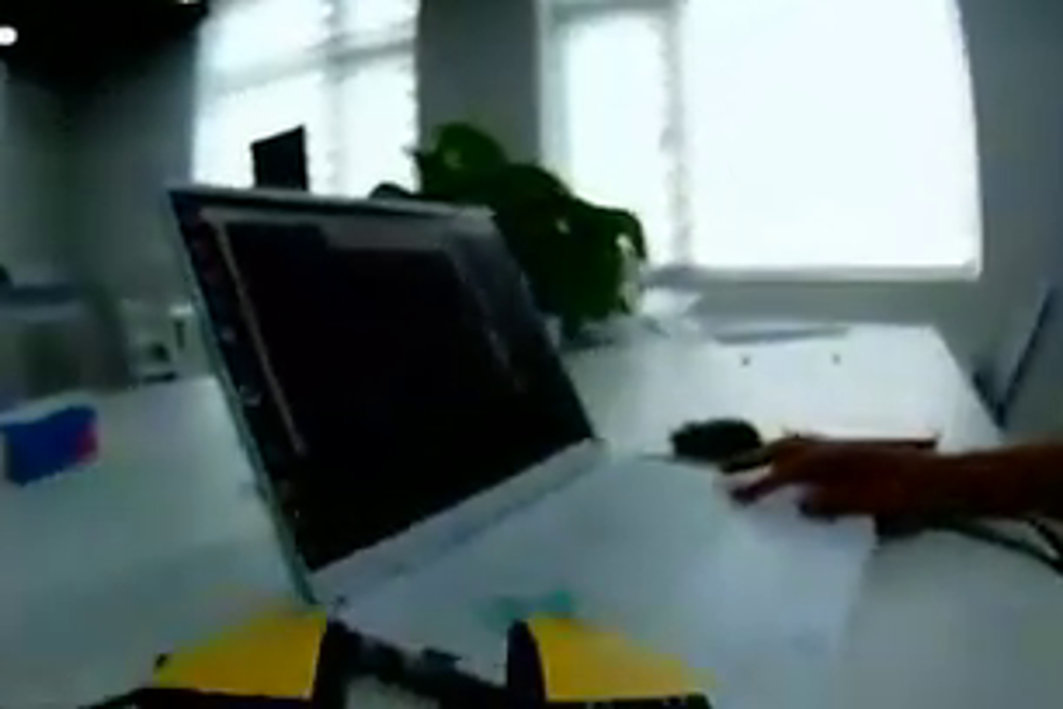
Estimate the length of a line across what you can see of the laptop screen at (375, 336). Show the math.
True size ≈ 21.9 cm
Edges: (317, 197), (448, 508)
Apparent size = sqrt((448 - 317)^2 + (508 - 197)^2) = 337 px
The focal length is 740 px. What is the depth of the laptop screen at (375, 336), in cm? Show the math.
Depth = focal length * true size / apparent size = 740 * 21.9 / 337 = 48.1 cm
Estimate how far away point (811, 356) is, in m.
1.340
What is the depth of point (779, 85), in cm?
247.8
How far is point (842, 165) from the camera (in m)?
2.348
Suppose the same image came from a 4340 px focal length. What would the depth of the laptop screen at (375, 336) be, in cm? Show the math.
Depth = focal length * true size / apparent size = 4340 * 21.9 / 337 = 282.0 cm
